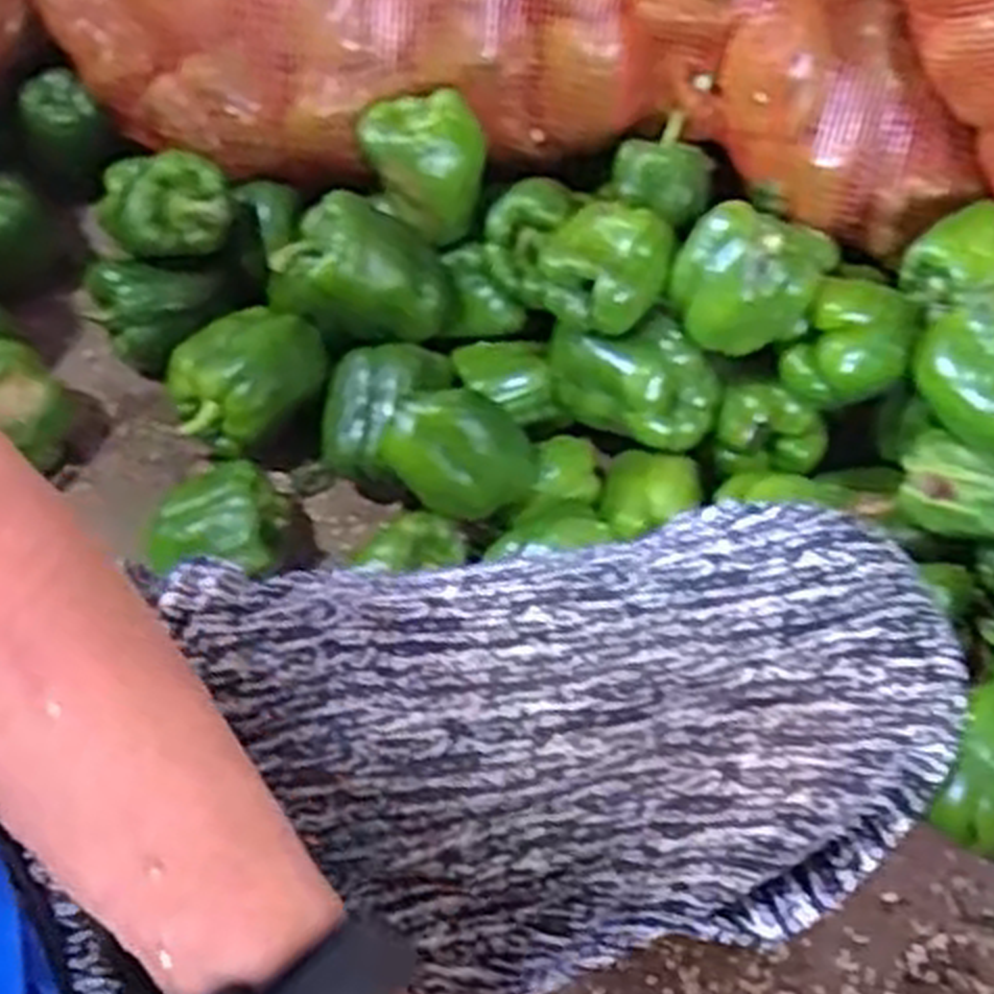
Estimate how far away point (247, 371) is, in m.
0.837
